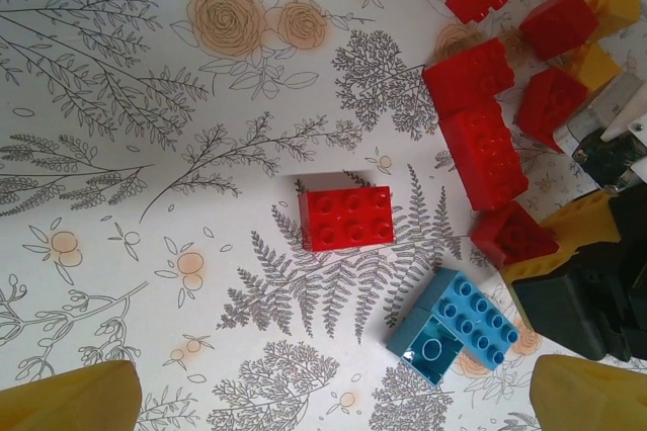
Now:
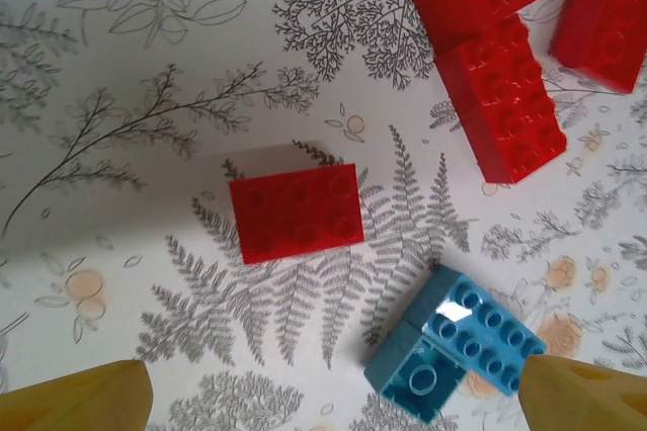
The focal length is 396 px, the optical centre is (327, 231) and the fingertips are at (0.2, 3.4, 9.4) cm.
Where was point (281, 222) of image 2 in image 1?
[340, 222]
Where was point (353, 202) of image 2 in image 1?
[388, 213]
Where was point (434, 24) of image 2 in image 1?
[440, 99]
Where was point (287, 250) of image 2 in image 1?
[342, 243]
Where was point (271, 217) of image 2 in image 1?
[334, 218]
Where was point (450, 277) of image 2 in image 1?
[450, 274]
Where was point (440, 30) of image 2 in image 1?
[444, 103]
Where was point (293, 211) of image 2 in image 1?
[349, 215]
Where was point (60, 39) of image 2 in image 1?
[197, 91]
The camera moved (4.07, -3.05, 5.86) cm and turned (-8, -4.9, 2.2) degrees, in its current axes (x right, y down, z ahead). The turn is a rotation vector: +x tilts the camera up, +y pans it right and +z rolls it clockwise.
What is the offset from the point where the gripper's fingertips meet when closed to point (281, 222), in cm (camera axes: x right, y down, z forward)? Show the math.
Match in image 1: (340, 222)
Lens distortion: small
Corrected for the turn = (340, 222) rotated by (8, 4.9, -2.2) degrees = (373, 165)
Parallax in x = 373 − 281 = 92 px
Pixels from centre = 373 − 327 = 46 px
Depth = (focal length × move right − pixels from centre × move ahead) ÷ parallax = (396 × 4.07 − 46 × 5.86) ÷ 92 = (1611.72 − 269.56) ÷ 92 = 1342.16 ÷ 92 = 14.6 cm
Right of the camera = (x − centre x) × depth ÷ focal length = (281 − 327) × 14.6 ÷ 396 = -1.7 cm
Down from the camera = (y − centre y) × depth ÷ focal length = (222 − 231) × 14.6 ÷ 396 = -0.3 cm
Offset = (right, down, depth) − fingertips = (-1.7, -0.3, 14.6) − (0.2, 3.4, 9.4) = (-1.9, -3.7, 5.2) cm
Would closing now pinch that exact spot? no
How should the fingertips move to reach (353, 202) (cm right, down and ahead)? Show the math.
Match in image 1: (388, 213)
Lens distortion: small
Corrected for the turn = (388, 213) rotated by (8, 4.9, -2.2) degrees = (423, 153)
Parallax in x = 423 − 353 = 70 px
Pixels from centre = 423 − 327 = 96 px
Depth = (focal length × move right − pixels from centre × move ahead) ÷ parallax = (396 × 4.07 − 96 × 5.86) ÷ 70 = (1611.72 − 562.56) ÷ 70 = 1049.16 ÷ 70 = 15.0 cm
Right of the camera = (x − centre x) × depth ÷ focal length = (353 − 327) × 15.0 ÷ 396 = 1.0 cm
Down from the camera = (y − centre y) × depth ÷ focal length = (202 − 231) × 15.0 ÷ 396 = -1.1 cm
Offset = (right, down, depth) − fingertips = (1.0, -1.1, 15.0) − (0.2, 3.4, 9.4) = (0.8, -4.5, 5.6) cm
Would closing now pinch that exact spot? no
